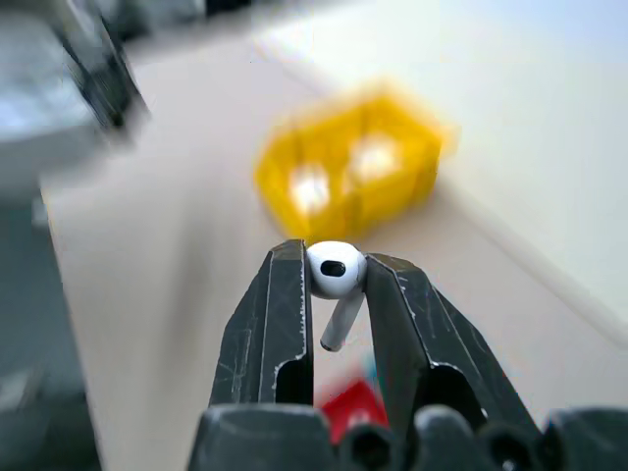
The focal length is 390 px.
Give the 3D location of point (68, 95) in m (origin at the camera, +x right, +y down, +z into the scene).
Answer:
(-0.085, -0.049, 0.135)

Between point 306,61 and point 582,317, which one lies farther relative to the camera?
point 306,61

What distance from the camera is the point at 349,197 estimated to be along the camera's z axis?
0.32 m

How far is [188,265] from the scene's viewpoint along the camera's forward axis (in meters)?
0.37

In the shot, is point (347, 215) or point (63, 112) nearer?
point (63, 112)

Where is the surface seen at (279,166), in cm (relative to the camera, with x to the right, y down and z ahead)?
(-3.1, -6.9, 39.0)

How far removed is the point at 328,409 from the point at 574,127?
451mm

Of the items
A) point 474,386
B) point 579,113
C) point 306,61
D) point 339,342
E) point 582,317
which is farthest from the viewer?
point 306,61

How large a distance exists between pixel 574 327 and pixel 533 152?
0.23 metres

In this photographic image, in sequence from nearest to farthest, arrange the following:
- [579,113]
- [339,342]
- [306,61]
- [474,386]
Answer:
1. [474,386]
2. [339,342]
3. [579,113]
4. [306,61]

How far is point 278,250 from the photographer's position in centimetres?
8.8

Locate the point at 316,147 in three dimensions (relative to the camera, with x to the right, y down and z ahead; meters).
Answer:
(0.007, -0.090, 0.400)

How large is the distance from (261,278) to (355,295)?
3.5cm

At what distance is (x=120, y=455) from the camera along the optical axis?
26.2 cm

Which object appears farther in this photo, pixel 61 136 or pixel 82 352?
pixel 82 352

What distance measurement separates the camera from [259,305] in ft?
0.23

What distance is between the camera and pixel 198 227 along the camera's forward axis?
0.39 metres

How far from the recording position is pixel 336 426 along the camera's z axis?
0.27 metres

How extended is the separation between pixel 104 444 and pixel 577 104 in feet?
2.06

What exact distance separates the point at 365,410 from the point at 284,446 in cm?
24.6

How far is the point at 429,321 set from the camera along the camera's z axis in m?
0.07

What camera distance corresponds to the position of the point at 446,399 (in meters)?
0.06

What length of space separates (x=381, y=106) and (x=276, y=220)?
0.533 ft
